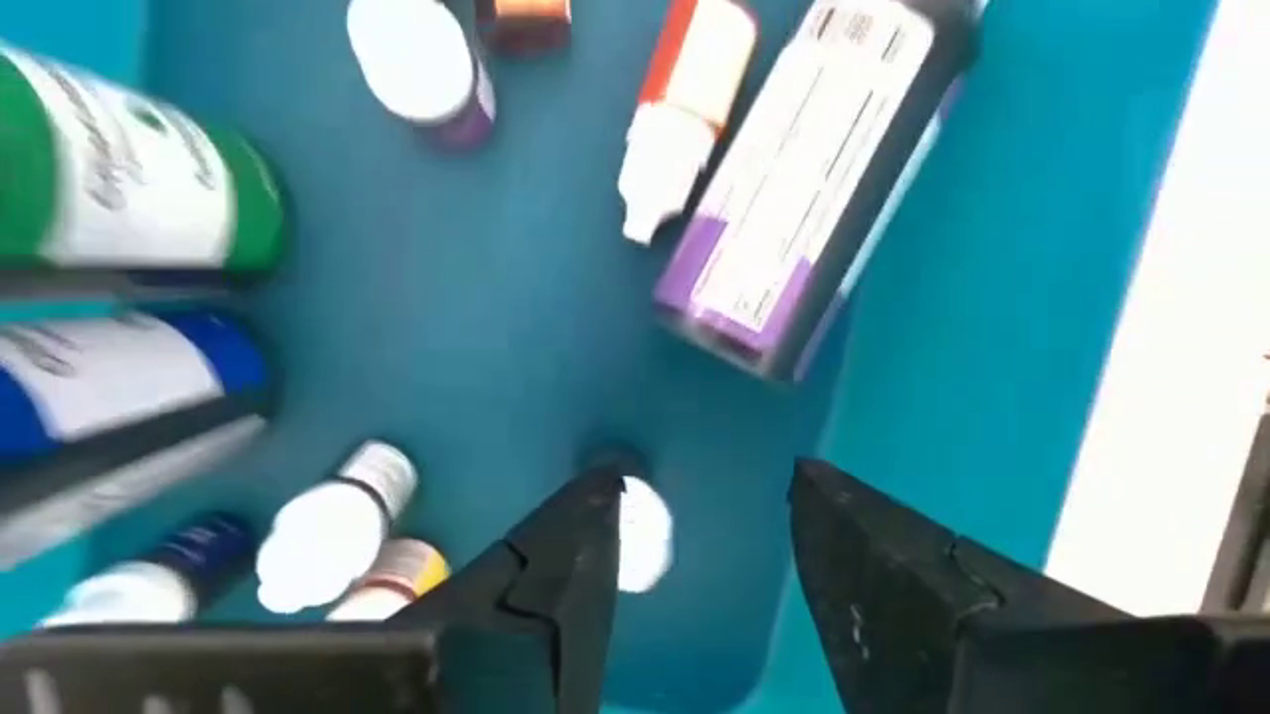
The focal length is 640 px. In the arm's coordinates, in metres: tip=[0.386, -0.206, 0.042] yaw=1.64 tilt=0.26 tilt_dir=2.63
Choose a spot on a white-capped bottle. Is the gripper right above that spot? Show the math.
White-capped bottle: pixel (639, 536)
Where the gripper would land: (652, 413)
Error right in the image: about -0.008 m
Error up in the image: about -0.016 m
Image right, in the arm's axes = (cos(yaw), sin(yaw)) = (cos(1.64), sin(1.64)) = (-0.069, 0.998)
Image up, in the arm's axes = (-sin(yaw), cos(yaw)) = (-0.998, -0.069)
Move = error right * image right + error up * image up = -0.008 * (-0.069, 0.998) + (-0.016) * (-0.998, -0.069) = (0.017, -0.007) m
Goal = tip + move = (0.386, -0.206) + (0.017, -0.007) = (0.403, -0.213) m
Length of the move = sqrt(0.017^2 + (-0.007)^2) = 0.018 m
Lined up (within 0.02 m)? 0.018 < 0.02, so yes
